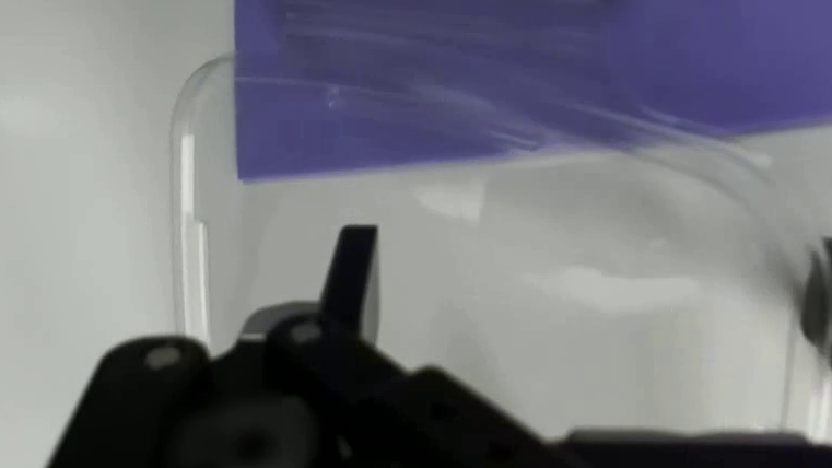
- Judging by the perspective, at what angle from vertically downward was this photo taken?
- 35 deg
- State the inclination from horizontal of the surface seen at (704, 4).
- 1 deg
